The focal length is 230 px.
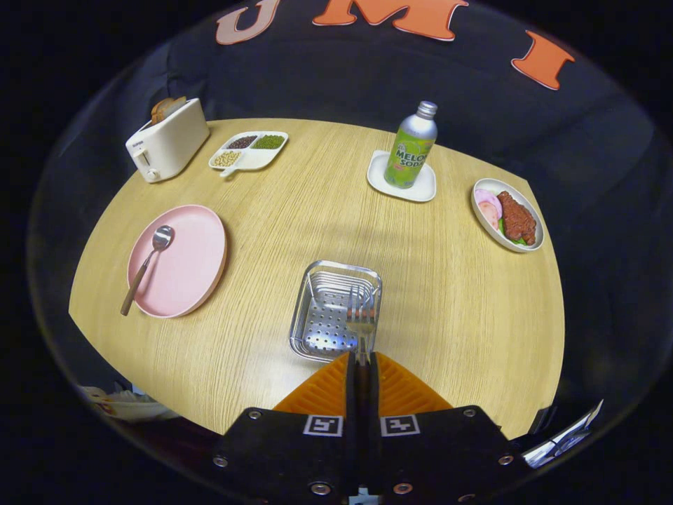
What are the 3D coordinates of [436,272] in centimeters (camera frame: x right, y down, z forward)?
(15.1, 3.4, 32.5)

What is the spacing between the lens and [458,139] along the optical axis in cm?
54.7

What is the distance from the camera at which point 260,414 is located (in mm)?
63

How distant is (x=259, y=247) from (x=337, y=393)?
0.949 ft

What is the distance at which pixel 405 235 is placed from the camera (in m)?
0.358

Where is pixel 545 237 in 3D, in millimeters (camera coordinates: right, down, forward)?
(490, -50, 377)

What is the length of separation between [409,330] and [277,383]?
7.64 inches

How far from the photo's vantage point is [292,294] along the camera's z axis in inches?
11.95

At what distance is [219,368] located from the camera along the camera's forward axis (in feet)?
0.802

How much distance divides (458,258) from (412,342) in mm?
175

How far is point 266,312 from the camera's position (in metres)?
0.290

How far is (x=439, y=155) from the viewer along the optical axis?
0.493 m

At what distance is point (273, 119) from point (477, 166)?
596mm

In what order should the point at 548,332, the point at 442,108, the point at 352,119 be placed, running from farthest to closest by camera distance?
the point at 352,119
the point at 442,108
the point at 548,332

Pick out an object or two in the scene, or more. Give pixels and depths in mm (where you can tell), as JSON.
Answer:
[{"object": "white toaster", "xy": [167, 144]}, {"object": "fork", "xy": [360, 318]}, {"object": "pink plate", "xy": [186, 270], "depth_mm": 308}, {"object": "round wooden table", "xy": [456, 308], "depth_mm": 294}, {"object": "wire cutlery holder", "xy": [330, 308]}, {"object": "spoon", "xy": [146, 266]}]

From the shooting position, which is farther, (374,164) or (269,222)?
(374,164)

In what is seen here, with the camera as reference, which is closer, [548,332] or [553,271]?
[548,332]

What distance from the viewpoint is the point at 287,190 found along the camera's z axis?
40.1 centimetres
